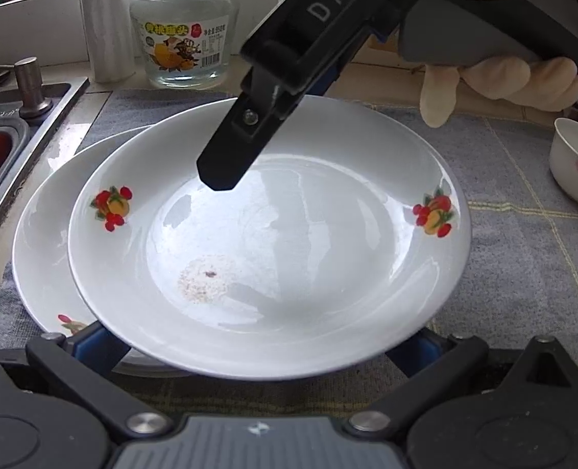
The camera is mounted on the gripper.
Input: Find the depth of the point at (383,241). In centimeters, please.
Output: 16.6 cm
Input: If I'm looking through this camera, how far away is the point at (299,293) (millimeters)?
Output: 154 mm
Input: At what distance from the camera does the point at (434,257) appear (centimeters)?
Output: 13.9 cm
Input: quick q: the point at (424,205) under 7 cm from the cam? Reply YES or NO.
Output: NO
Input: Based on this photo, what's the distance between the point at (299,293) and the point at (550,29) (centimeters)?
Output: 15.8 cm
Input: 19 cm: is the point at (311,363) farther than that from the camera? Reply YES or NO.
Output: NO
